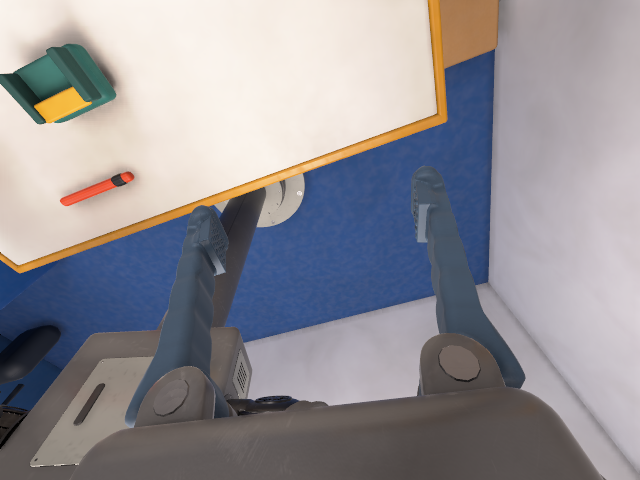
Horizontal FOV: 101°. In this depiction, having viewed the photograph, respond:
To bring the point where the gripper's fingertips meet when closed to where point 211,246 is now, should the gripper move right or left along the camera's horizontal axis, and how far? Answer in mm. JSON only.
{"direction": "left", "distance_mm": 55}

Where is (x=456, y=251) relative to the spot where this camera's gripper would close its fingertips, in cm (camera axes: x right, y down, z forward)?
(5.7, 2.6, -7.4)

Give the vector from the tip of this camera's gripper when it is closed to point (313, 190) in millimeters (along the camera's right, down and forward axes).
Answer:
(-33, -260, 1324)

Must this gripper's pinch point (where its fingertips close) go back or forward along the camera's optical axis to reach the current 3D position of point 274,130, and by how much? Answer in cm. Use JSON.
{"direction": "forward", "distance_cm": 33.3}

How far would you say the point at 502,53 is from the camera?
1107mm

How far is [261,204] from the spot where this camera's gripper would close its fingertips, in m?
1.090

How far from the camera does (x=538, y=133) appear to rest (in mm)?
1044

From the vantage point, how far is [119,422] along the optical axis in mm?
410

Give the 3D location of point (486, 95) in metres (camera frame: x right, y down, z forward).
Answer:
(0.789, -0.684, 1.247)

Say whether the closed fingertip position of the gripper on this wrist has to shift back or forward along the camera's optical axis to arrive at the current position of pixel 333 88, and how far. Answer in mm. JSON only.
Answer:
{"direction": "forward", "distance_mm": 295}

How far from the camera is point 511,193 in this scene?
134.3 centimetres

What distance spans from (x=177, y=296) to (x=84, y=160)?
619 millimetres

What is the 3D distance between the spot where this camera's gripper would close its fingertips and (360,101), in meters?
0.394

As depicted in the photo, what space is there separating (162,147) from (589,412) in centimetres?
201.3

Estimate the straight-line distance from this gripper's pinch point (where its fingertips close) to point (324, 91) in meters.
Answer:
0.386

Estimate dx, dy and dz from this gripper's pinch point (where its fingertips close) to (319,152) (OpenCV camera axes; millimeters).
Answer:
(3, -156, 360)

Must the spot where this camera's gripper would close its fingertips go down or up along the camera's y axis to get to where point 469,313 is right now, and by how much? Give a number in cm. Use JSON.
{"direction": "down", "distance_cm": 4.4}

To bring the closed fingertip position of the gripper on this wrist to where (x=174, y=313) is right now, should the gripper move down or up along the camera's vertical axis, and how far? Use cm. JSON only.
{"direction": "down", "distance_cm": 5.0}

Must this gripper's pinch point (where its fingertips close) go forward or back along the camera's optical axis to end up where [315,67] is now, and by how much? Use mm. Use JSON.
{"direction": "forward", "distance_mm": 276}

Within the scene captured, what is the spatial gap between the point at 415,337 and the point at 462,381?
1974 millimetres
